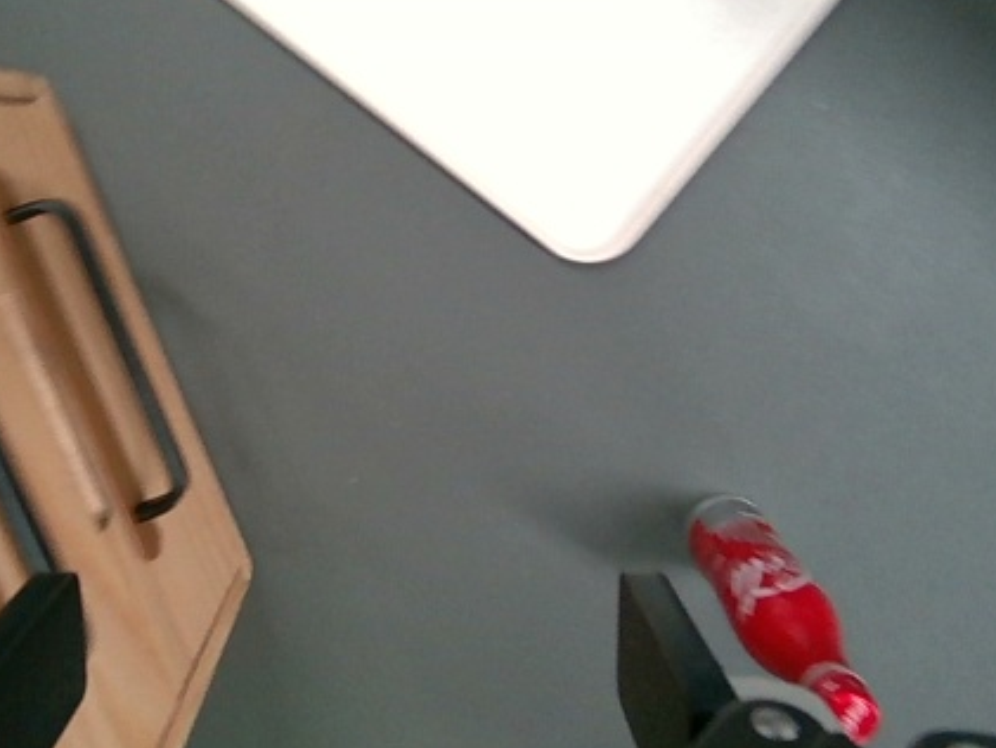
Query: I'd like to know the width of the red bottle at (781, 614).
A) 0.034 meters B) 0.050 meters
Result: B
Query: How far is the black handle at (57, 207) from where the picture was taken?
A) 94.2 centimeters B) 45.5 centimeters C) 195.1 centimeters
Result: B
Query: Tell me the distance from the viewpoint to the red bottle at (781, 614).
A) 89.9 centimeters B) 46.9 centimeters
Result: B
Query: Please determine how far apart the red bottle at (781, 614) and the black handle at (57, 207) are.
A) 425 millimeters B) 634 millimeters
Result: A
